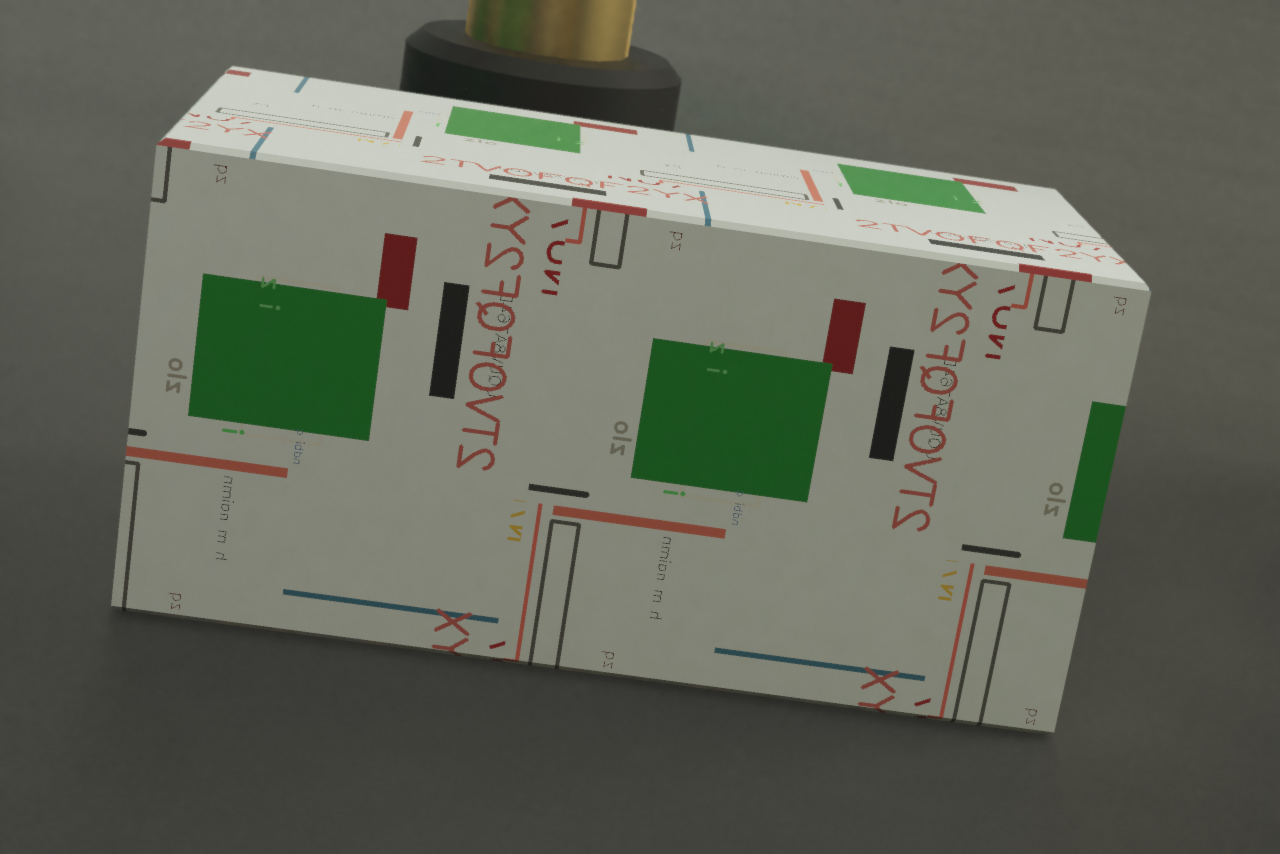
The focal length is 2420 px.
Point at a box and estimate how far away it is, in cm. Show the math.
Position in the image: (620, 401)
Edge pixels: (138, 333), (1112, 464)
Apparent size = √((1112 − 138)² + (464 − 333)²) = 983 px
Physical size ≈ 12.7 cm
Depth = focal length × physical size / apparent size = 2420 × 12.7 / 983 = 31.3 cm
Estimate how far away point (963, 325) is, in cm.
31.1
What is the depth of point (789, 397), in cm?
31.3
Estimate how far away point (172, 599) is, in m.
0.320
